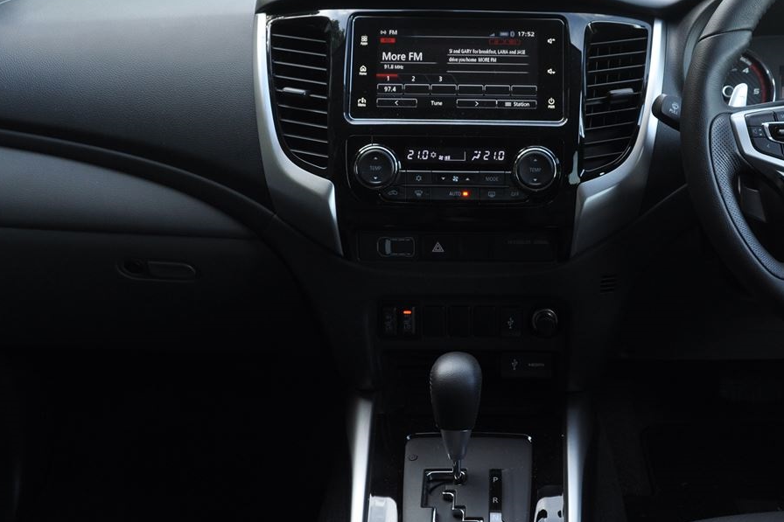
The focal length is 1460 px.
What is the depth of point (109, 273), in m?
1.569
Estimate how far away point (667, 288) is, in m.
1.618
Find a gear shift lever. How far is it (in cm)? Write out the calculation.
Location: (456, 403)
Edges: (455, 351), (456, 482)
Size in the image = √((456 − 455)² + (482 − 351)²) = 131 px
Actual size ≈ 12.4 cm
Distance = focal length × actual size ÷ size in the image = 1460 × 12.4 ÷ 131 = 138.2 cm
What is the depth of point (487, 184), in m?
1.423
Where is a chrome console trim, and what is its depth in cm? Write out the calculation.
Location: (279, 169)
Edges: (257, 17), (325, 246)
Size in the image = √((325 − 257)² + (246 − 17)²) = 239 px
Actual size ≈ 23.6 cm
Distance = focal length × actual size ÷ size in the image = 1460 × 23.6 ÷ 239 = 144.2 cm
